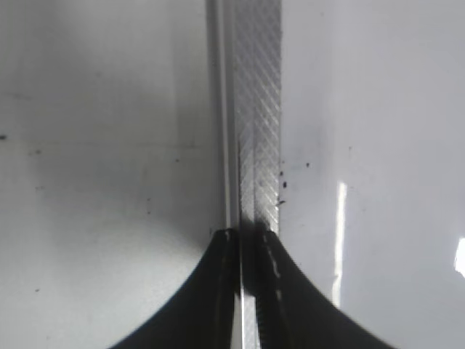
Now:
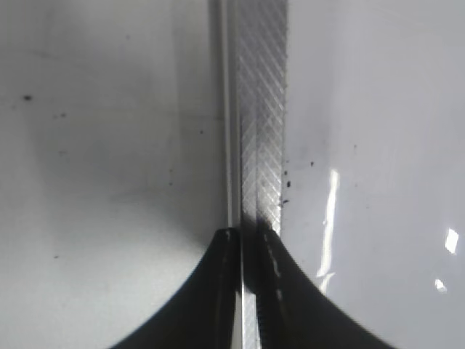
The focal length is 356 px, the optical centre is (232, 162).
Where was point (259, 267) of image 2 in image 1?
on the gripper
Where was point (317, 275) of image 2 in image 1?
hidden
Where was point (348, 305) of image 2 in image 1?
hidden
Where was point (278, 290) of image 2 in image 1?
on the gripper
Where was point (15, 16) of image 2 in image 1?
out of view
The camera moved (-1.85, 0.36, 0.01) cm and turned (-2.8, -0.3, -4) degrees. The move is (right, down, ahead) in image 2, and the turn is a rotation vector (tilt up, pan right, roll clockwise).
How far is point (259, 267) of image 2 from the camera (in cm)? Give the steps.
In image 1: it moves with the camera, so can't triangulate
Depth ≈ 9.8 cm
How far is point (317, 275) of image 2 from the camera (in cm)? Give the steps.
In image 1: hidden, so can't triangulate
Depth ≈ 14.0 cm
